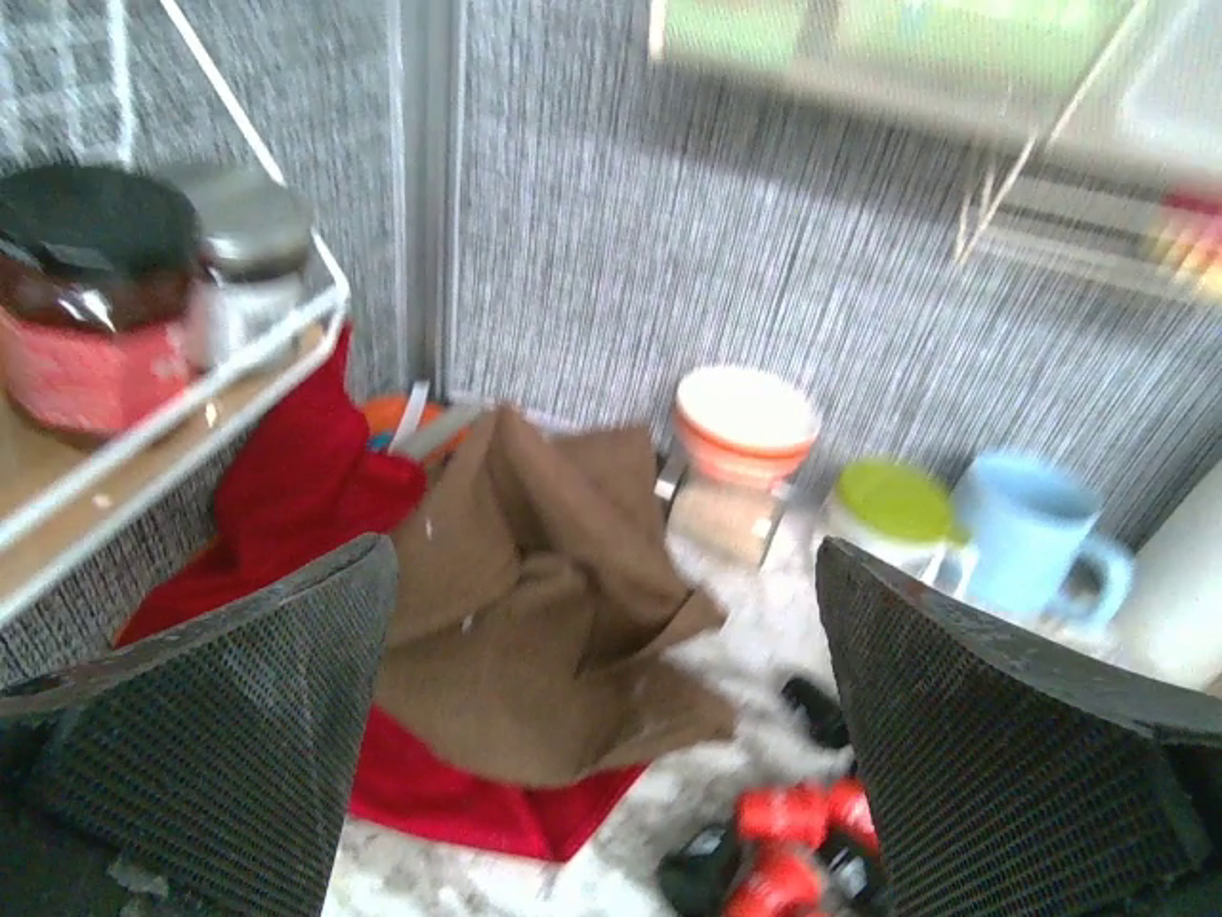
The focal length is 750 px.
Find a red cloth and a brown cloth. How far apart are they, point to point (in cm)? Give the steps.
Red cloth: at (302, 488), depth ≈ 49.3 cm
Brown cloth: at (545, 600), depth ≈ 43.9 cm
Gap across the image ≈ 17.7 cm
Depth gap = 49.3 - 43.9 = 5.4 cm
Straight-line distance = √(gap across the image² + depth gap²) = √(17.7² + 5.4²) = 18.5 cm
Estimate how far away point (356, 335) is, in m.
0.582
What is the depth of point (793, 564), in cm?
57.2
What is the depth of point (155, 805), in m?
0.074
